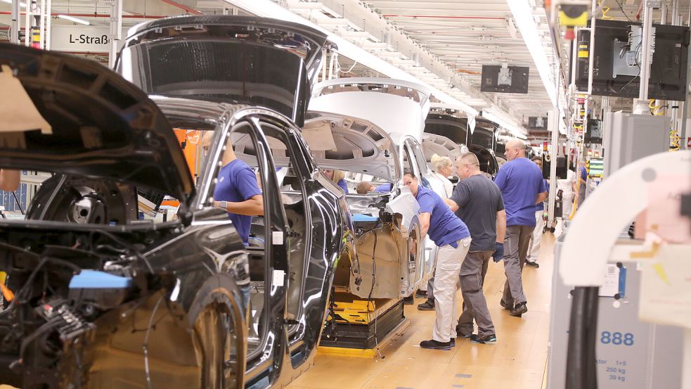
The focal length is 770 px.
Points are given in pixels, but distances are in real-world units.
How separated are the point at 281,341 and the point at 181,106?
4.24 feet

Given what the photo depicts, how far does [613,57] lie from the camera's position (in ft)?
25.6

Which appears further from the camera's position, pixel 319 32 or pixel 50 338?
pixel 319 32

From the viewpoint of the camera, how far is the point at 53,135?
318cm

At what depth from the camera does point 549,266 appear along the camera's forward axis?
13.4 m

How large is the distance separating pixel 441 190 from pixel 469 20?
7072 millimetres

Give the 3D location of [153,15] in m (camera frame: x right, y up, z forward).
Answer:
(-3.56, 3.32, 14.27)

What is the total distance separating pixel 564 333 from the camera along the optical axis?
3.91 m

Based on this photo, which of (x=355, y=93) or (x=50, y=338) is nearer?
(x=50, y=338)

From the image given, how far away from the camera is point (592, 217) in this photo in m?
1.62

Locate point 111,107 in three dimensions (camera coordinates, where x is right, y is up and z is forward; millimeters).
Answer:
(-859, 317, 2824)

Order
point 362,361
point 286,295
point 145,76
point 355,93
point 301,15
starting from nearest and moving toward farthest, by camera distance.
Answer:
point 286,295 → point 145,76 → point 362,361 → point 355,93 → point 301,15

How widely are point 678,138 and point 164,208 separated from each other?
668 cm

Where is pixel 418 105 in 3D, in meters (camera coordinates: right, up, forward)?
(0.88, 1.07, 9.23)

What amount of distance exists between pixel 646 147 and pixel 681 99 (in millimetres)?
4286

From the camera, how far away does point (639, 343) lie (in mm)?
3748

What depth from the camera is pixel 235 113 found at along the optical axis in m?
3.62

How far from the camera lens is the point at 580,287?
5.41 feet

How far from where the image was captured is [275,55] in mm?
5074

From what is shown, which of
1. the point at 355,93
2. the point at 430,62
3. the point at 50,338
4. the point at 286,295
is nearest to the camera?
the point at 50,338

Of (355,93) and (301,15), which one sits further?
(301,15)

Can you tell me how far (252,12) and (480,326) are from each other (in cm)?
453

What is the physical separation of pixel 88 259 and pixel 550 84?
17.8 m
